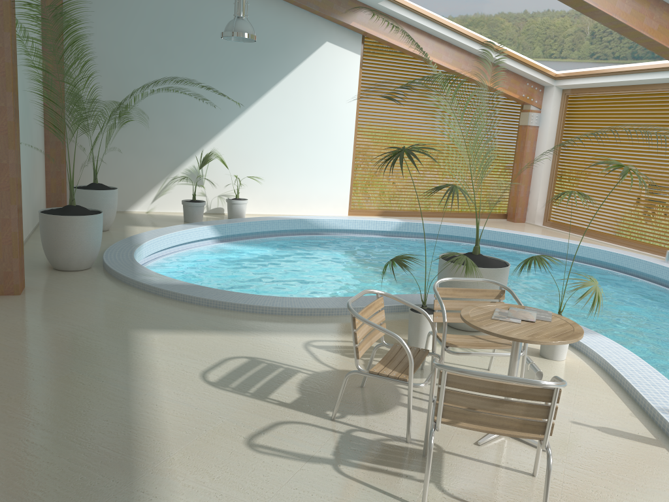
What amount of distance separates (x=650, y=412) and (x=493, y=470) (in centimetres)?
150

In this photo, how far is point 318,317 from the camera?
5505 millimetres

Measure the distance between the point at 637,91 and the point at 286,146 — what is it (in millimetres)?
6697

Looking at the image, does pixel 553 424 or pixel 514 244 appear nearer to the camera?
pixel 553 424

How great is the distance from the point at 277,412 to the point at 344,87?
29.8 ft

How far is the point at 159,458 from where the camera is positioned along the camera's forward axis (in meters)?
3.02

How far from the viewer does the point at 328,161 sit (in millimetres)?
11827

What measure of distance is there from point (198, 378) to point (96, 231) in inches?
126

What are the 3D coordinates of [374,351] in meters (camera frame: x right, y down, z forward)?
(0.28, 0.69, 3.97)

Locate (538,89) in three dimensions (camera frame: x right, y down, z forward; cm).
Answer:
(451, -355, 1279)

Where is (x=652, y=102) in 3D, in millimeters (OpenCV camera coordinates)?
(5922, -2757, 10794)

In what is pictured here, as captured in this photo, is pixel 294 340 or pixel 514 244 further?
pixel 514 244

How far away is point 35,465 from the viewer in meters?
2.89

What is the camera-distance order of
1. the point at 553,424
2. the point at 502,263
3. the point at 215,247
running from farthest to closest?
1. the point at 215,247
2. the point at 502,263
3. the point at 553,424

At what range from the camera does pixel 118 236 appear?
8483 millimetres

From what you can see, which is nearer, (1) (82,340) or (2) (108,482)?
(2) (108,482)

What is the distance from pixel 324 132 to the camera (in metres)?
11.7

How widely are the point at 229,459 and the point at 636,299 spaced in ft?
23.0

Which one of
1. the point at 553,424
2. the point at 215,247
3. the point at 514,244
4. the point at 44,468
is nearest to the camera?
the point at 553,424

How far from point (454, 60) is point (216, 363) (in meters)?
9.62

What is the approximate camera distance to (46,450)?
3.02 m

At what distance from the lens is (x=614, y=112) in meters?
11.7

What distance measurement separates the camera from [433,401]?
3131 millimetres
